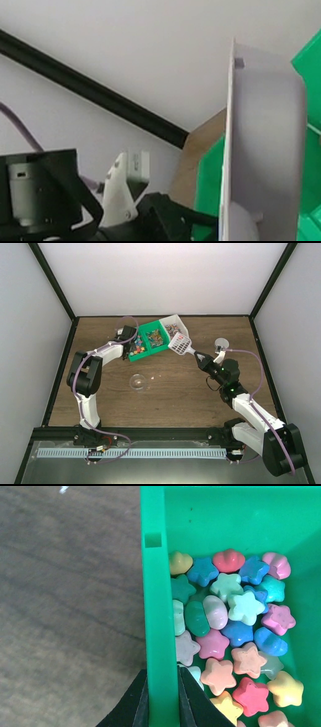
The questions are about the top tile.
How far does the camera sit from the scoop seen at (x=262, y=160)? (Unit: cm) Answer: 14 centimeters
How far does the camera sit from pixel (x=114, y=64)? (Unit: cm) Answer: 88 centimeters
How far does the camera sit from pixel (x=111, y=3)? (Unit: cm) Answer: 74 centimeters
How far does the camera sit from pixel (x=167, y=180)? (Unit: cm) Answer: 95 centimeters
